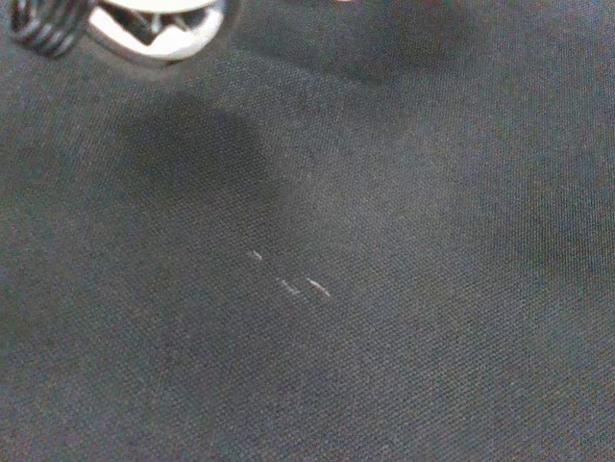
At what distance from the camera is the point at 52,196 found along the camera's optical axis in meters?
0.123

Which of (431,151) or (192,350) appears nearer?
(192,350)

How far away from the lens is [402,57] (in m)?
0.156

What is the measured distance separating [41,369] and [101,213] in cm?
3.3

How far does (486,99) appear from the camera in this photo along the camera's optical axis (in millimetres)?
157

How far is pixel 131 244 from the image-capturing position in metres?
0.123

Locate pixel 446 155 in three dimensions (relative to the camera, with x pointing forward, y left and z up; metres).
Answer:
(0.147, -0.034, 0.019)

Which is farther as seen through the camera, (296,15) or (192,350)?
(296,15)

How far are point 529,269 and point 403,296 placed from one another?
0.107 ft

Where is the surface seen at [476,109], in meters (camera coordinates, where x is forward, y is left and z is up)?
(0.155, -0.043, 0.032)

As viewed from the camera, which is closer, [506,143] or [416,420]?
[416,420]

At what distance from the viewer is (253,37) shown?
15.0 cm

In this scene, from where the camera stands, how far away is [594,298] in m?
0.139

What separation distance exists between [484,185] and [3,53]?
0.384 ft

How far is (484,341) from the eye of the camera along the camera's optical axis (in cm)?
12.9

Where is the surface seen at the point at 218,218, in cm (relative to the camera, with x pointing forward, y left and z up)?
(12.9, 2.0, 0.3)

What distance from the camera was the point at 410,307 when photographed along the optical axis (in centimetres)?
12.9

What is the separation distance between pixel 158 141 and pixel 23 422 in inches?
2.48

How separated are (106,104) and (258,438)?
80 mm

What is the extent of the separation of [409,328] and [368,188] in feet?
0.113

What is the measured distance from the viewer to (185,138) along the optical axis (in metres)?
0.135
